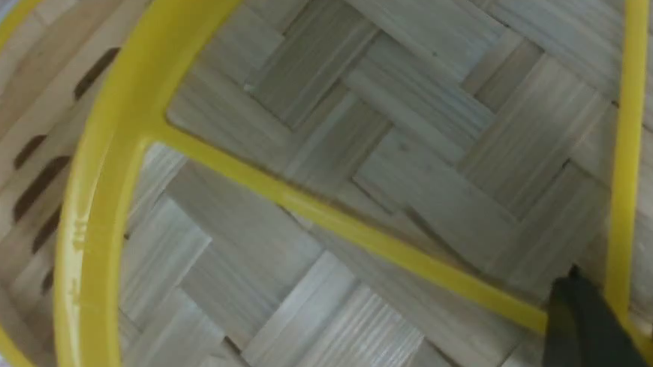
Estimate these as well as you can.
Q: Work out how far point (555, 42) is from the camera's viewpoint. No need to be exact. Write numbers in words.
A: Thirteen centimetres
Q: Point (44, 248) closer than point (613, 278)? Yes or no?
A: No
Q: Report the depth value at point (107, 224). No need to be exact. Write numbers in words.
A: Fifteen centimetres
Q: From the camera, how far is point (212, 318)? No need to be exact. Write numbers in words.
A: Fifteen centimetres
